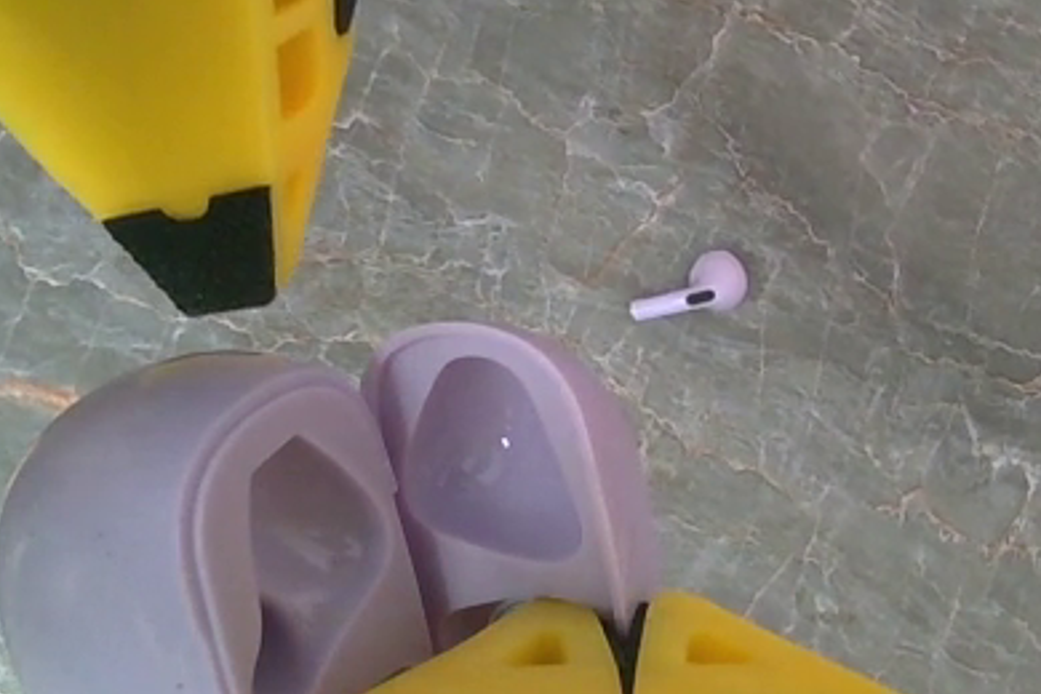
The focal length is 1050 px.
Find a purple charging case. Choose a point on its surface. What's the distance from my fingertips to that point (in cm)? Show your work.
Where the fingertips would meet: pixel (639, 650), depth: about 9.3 cm
Purple charging case: pixel (281, 561), depth: about 8.0 cm
Forward = object depth - fingertip depth = 8.0 - 9.3 = -1.3 cm
Right of the fingertips: about -2.8 cm
Down from the fingertips: about -1.2 cm
Distance = sqrt(forward^2 + right^2 + down^2) = sqrt((-1.3)^2 + (-2.8)^2 + (-1.2)^2) = 3.3 cm
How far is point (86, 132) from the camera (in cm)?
10.9
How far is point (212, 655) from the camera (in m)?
0.070
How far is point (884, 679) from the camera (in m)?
0.286
